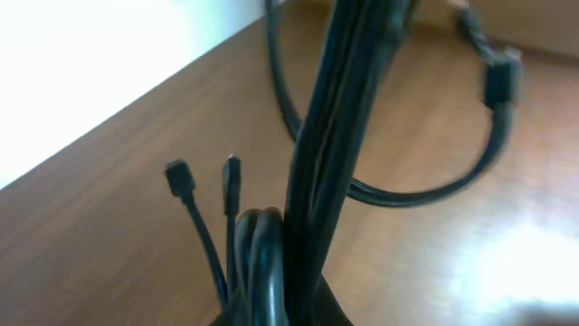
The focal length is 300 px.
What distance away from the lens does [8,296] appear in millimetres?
349

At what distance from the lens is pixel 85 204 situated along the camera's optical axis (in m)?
0.43

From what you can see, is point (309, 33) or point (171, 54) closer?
point (171, 54)

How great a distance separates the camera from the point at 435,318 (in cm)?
31.6

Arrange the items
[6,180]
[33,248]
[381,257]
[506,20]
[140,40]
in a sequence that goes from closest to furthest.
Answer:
[381,257] < [33,248] < [6,180] < [140,40] < [506,20]

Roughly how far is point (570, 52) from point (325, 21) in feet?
1.76

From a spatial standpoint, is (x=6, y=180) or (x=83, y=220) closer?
(x=83, y=220)

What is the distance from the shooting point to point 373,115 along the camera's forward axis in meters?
0.53

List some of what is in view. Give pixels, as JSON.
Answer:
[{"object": "cords", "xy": [318, 183]}]

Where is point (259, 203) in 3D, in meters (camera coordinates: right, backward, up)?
(-0.042, -0.419, -0.056)

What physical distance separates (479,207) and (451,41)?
45.8 cm

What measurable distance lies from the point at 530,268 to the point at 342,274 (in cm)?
21.9

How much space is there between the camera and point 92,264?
0.37 metres

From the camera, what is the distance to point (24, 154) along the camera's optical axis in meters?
0.46

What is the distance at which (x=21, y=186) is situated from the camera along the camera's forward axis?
0.45 meters

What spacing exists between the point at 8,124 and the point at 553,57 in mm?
993

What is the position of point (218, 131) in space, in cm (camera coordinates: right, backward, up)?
(-12.2, -51.8, 5.3)

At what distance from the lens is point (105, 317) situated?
33.0 centimetres
